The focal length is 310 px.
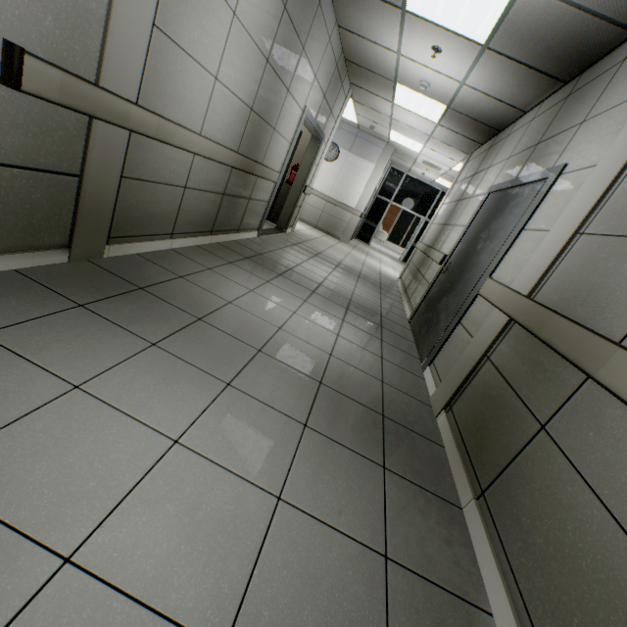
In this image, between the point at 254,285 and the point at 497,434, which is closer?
the point at 497,434

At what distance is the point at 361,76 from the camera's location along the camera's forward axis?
5.85 meters

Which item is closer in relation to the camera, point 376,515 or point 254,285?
point 376,515

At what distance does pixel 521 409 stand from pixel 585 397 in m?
0.37

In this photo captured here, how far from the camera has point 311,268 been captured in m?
5.26

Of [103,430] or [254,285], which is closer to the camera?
[103,430]

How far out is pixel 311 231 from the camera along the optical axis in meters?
9.62

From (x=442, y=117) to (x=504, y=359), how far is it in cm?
566

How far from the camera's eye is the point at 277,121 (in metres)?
4.26

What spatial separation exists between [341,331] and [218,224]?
7.18ft

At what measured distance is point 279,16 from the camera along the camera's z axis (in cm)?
317

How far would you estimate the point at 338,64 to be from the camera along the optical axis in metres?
5.36

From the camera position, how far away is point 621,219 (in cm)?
170

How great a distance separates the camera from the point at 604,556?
3.38 feet

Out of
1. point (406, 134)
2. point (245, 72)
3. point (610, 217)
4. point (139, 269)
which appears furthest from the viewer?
point (406, 134)

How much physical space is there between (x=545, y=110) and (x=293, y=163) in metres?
4.96

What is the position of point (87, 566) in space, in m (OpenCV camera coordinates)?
(-0.64, 0.71, 0.88)

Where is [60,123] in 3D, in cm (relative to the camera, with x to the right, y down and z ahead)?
(-143, -107, 176)

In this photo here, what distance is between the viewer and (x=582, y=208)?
2.03 m

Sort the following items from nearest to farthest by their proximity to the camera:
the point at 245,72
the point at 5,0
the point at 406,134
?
1. the point at 5,0
2. the point at 245,72
3. the point at 406,134

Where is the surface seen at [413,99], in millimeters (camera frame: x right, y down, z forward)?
(1833, -3908, 5723)

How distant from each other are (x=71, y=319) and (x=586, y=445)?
253cm

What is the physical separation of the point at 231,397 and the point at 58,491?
820 millimetres
